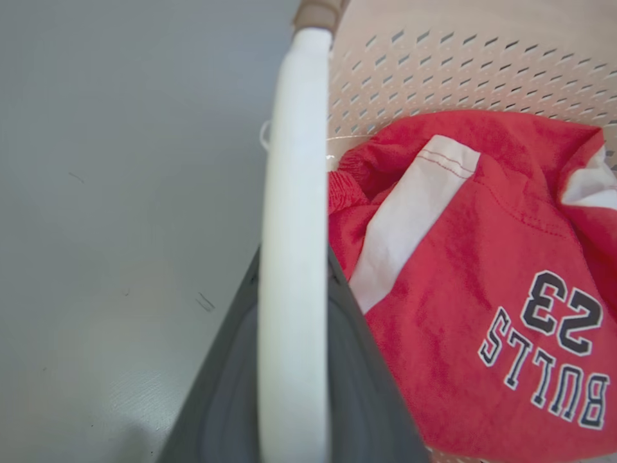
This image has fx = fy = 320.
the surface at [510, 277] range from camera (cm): 15
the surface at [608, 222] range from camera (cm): 15
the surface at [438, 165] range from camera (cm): 16
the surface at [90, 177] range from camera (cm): 18
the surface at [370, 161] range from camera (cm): 17
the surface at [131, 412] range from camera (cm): 18
